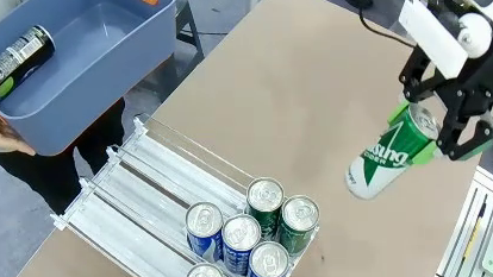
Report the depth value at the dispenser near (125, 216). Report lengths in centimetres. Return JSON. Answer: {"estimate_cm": 70.8}
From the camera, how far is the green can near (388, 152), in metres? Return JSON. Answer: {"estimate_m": 0.462}
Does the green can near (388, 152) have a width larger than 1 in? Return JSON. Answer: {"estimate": true}
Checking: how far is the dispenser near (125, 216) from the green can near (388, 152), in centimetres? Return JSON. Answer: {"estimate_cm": 44.4}
